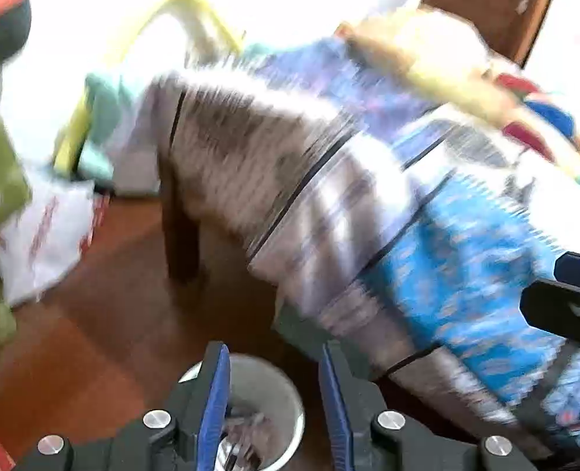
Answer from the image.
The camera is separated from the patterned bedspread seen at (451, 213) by 36.9 cm.
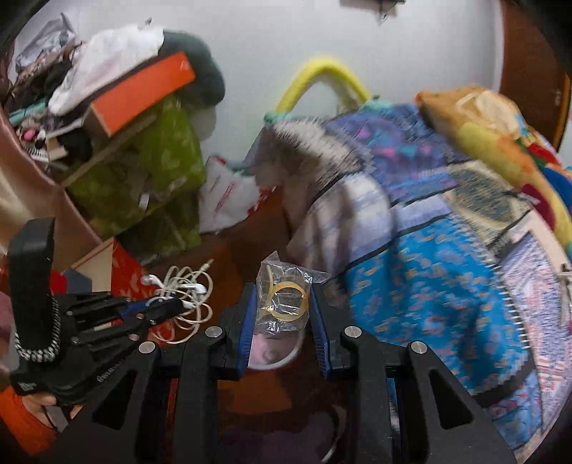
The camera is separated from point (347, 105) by 103.6 cm.
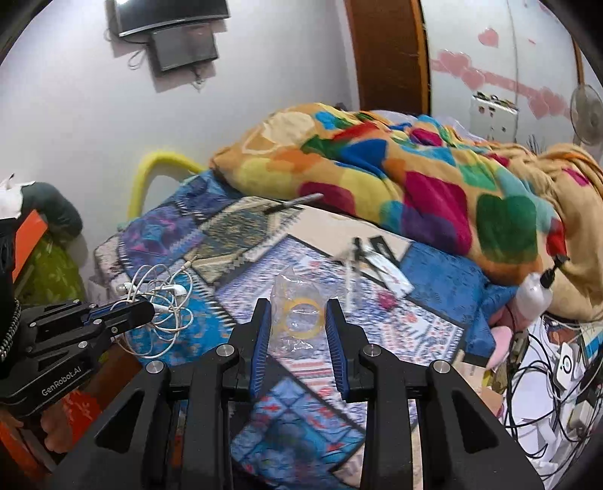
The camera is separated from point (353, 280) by 31.8 cm.
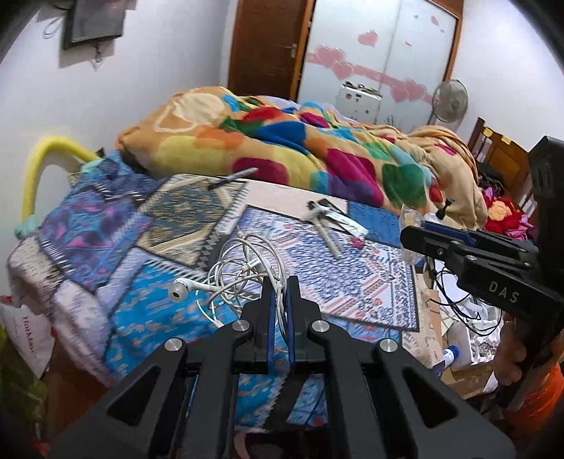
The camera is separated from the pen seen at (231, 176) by 46.3 cm.
